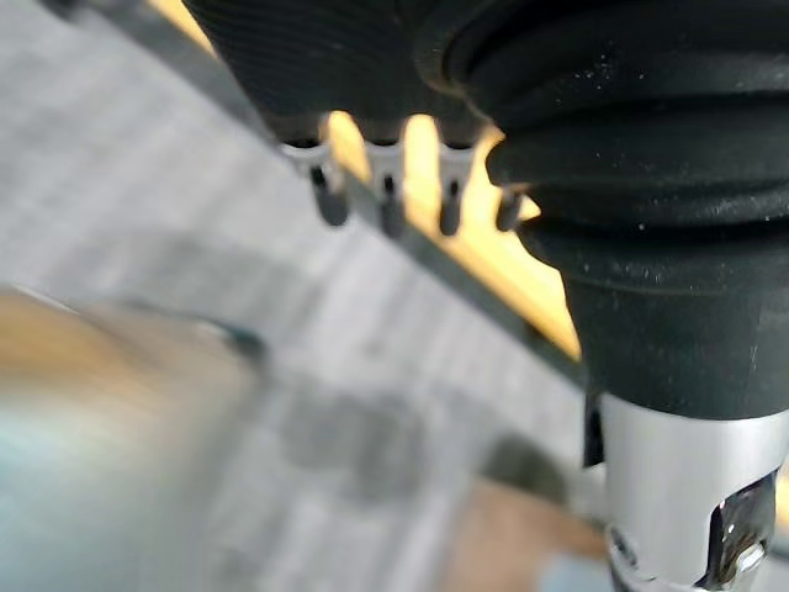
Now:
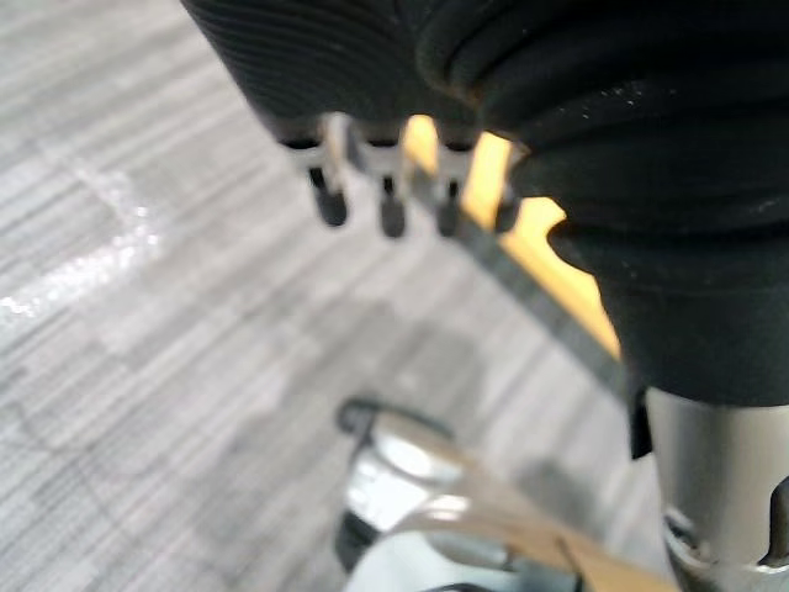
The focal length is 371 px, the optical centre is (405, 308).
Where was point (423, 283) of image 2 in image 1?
[179, 163]
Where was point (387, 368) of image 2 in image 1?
[142, 269]
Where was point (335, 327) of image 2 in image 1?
[51, 225]
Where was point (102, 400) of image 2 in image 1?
out of view
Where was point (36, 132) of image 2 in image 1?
out of view
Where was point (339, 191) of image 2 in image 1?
on the gripper
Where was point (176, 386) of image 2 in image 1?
out of view
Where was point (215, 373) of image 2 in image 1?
out of view
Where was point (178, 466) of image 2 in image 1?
out of view
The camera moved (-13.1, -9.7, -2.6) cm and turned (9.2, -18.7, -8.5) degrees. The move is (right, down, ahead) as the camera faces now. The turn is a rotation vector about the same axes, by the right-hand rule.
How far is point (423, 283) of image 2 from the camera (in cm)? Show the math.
In image 1: (179, 163)
Lens distortion: small
With the camera's turn undone = (179, 163) rotated by (-9.2, 18.7, 8.5) degrees = (343, 223)
Parallax in x = 343 - 423 = -80 px
Pixels from centre = 343 - 405 = -62 px
Depth = (focal length × move right - pixels from centre × move ahead) / parallax = (371 × (-13.1) - (-62) × (-2.6)) / (-80) = (-4860.1 - 161.2) / (-80) = -5021.3 / (-80) = 62.8 cm
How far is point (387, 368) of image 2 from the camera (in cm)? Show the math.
In image 1: (142, 269)
Lens distortion: small
With the camera's turn undone = (142, 269) rotated by (-9.2, 18.7, 8.5) degrees = (298, 306)
Parallax in x = 298 - 387 = -89 px
Pixels from centre = 298 - 405 = -107 px
Depth = (focal length × move right - pixels from centre × move ahead) / parallax = (371 × (-13.1) - (-107) × (-2.6)) / (-89) = (-4860.1 - 278.2) / (-89) = -5138.3 / (-89) = 57.7 cm
